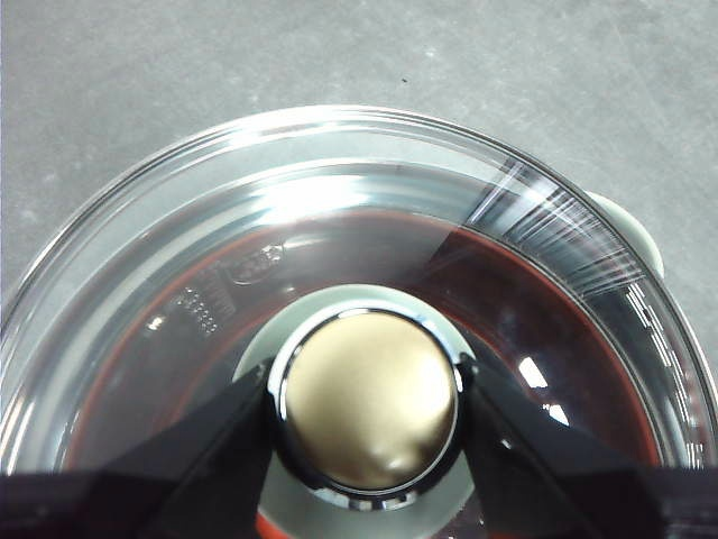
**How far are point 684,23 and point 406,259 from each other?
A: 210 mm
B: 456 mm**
B: 456 mm

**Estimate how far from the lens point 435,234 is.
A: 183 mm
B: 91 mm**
A: 183 mm

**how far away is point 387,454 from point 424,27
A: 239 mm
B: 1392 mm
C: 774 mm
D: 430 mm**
D: 430 mm

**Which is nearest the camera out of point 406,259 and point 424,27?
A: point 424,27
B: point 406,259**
B: point 406,259

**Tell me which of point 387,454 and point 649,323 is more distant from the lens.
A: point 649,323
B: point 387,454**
A: point 649,323

